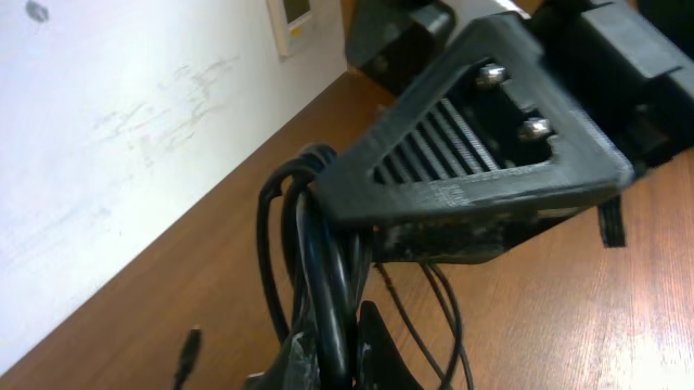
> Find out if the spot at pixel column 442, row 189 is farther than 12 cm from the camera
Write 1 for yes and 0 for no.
0
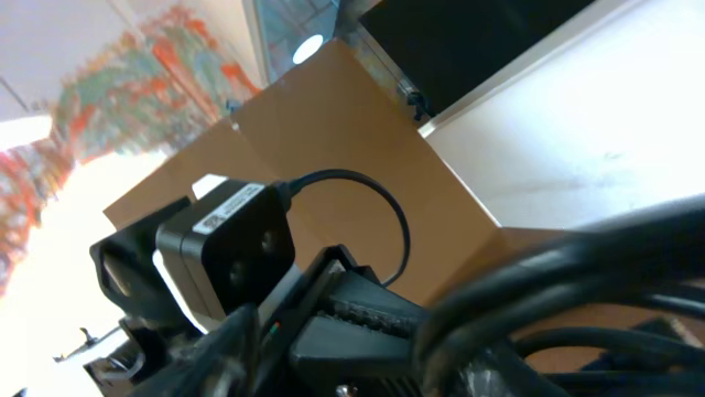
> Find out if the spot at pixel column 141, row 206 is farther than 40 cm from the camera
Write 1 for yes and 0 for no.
1
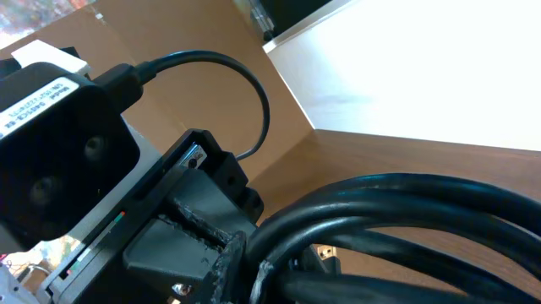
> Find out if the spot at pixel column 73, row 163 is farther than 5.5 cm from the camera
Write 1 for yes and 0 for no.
1
